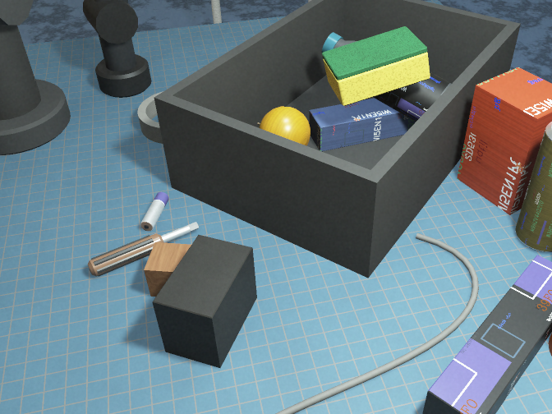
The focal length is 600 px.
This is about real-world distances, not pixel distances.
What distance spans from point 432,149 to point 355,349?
0.224 meters

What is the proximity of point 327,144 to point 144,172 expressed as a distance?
0.735ft

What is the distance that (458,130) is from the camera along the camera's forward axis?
26.60 inches

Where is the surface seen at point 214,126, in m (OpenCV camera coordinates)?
(-0.060, -0.080, 0.599)

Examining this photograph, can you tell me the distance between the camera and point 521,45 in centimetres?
254.4

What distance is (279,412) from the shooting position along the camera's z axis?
0.480 metres

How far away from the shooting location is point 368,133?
2.463 ft

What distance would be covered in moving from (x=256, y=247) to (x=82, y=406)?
223 millimetres

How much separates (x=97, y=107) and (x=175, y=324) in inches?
17.80

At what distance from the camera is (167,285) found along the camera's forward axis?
19.80 inches

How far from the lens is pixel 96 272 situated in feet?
1.960

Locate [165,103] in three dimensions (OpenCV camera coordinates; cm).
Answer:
(-11.3, -10.6, 62.5)

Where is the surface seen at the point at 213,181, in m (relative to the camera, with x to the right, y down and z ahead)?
(-0.067, -0.028, 0.653)

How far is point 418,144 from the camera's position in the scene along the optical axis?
0.570m

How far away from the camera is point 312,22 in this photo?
0.809 m

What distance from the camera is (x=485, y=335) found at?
490 mm
